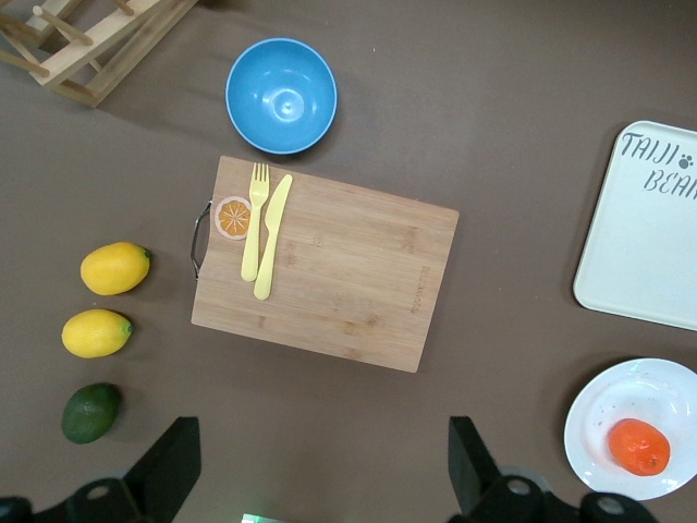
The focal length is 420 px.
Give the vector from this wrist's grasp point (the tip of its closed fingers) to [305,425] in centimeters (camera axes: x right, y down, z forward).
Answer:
(-6.0, 17.7, 46.8)

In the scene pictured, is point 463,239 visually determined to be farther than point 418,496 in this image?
No

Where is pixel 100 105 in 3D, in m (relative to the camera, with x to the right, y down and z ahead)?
(-0.336, -0.215, 0.559)

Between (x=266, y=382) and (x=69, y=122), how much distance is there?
1.472 feet

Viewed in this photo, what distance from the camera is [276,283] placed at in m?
0.586

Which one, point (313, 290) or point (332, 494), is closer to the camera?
point (313, 290)

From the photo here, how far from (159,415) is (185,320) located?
0.155 metres

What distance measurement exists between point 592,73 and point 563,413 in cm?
48.8

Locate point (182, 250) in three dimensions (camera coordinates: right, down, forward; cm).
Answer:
(-23.8, -2.2, 59.0)

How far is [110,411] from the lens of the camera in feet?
1.932

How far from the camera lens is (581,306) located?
0.611 metres

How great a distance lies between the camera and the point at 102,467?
64.0cm

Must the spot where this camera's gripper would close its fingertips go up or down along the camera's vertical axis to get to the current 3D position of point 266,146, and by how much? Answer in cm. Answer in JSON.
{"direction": "up", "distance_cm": 21.3}

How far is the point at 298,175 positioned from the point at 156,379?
36.5 cm

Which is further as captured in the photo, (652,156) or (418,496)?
(418,496)

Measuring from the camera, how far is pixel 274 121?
0.552 meters

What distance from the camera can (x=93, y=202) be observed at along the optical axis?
1.899 ft

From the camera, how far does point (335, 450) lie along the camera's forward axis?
639 mm

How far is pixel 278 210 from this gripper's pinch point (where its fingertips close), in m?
0.435

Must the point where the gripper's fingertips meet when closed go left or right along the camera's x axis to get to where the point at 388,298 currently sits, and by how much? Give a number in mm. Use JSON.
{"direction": "right", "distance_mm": 61}

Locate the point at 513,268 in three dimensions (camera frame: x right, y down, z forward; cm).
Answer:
(23.0, 0.4, 60.1)

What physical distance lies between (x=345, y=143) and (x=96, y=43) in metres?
0.310

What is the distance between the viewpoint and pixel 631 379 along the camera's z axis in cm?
61.8

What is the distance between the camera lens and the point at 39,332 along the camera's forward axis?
60.6 cm

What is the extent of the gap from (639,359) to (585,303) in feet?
0.369
